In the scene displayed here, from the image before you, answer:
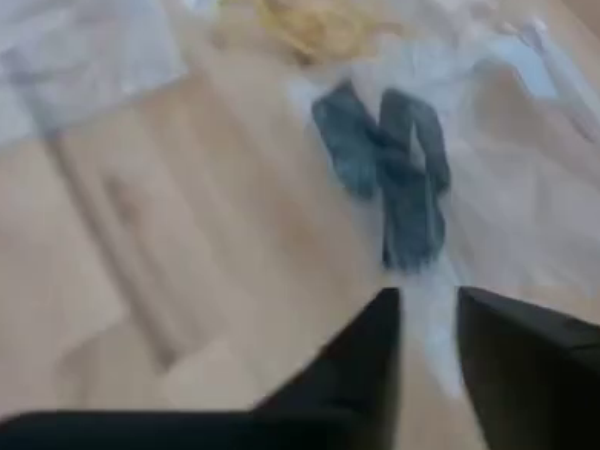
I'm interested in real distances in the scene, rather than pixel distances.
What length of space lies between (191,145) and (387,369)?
19.5cm

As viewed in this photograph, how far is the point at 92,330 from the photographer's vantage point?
0.233m

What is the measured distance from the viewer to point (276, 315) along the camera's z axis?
224 mm

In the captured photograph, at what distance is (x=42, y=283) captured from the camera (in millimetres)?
243

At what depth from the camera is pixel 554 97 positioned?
24.4cm

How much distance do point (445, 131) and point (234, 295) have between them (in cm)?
13.1

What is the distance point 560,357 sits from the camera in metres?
0.068

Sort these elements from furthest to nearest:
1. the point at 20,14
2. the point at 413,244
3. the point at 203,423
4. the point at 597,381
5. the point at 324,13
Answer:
the point at 20,14, the point at 324,13, the point at 413,244, the point at 597,381, the point at 203,423

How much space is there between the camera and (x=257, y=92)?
0.264 meters

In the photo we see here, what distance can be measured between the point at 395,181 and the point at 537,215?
0.071 m

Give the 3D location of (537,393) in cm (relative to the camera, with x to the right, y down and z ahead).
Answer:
(3.1, 2.2, 6.0)

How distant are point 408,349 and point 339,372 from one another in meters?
0.153

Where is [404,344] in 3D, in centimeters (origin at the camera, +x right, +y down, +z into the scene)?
(4.6, 5.2, 21.3)

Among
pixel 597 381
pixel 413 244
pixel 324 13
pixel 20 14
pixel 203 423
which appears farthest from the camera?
pixel 20 14

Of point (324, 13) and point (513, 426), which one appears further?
point (324, 13)

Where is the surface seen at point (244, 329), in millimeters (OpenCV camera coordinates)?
(-23, 46, 224)

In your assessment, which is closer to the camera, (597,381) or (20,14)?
(597,381)

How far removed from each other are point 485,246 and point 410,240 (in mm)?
35

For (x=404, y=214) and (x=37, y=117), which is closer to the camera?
(x=404, y=214)

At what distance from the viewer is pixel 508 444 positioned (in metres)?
0.071

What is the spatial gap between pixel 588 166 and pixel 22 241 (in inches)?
10.78

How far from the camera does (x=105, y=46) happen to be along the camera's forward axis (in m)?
0.285

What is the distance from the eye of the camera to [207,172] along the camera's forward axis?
25.2 cm
